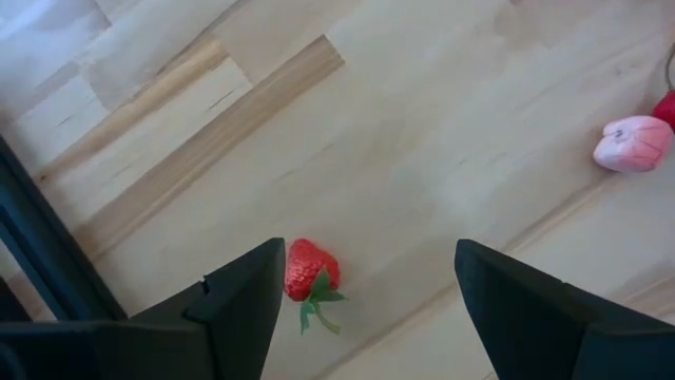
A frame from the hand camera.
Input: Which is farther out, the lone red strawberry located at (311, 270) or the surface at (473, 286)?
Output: The lone red strawberry located at (311, 270)
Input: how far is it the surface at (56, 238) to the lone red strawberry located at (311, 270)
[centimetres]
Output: Approximately 16.4 centimetres
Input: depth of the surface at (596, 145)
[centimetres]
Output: Approximately 19.3 centimetres
